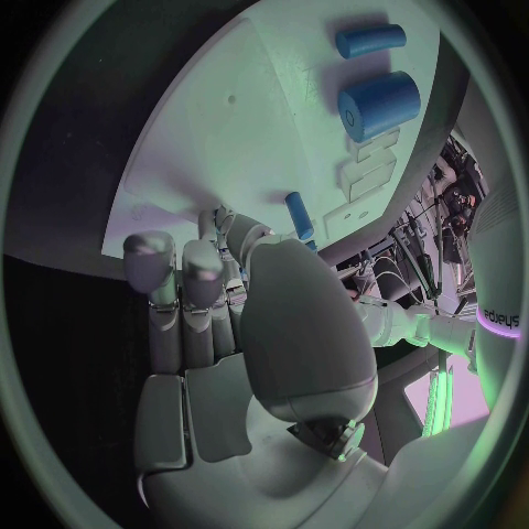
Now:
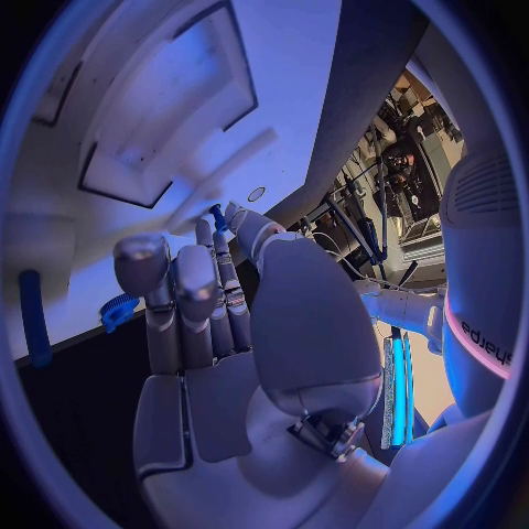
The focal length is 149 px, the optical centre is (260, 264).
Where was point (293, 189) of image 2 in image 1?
[377, 217]
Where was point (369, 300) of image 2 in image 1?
[422, 321]
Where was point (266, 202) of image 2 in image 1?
[362, 222]
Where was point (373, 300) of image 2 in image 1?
[425, 322]
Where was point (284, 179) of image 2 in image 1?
[376, 209]
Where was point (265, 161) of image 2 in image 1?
[374, 198]
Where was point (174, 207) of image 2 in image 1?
[336, 209]
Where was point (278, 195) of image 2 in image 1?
[368, 219]
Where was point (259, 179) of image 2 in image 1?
[368, 206]
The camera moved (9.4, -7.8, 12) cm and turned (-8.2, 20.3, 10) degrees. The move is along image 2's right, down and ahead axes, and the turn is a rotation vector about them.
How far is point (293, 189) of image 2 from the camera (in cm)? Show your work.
Same point in image 1: (377, 217)
Lens distortion: too large to triangulate
Depth ≈ 24.0 cm
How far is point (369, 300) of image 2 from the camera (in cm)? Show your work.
Same point in image 1: (422, 321)
Lens distortion: too large to triangulate
Depth ≈ 39.0 cm
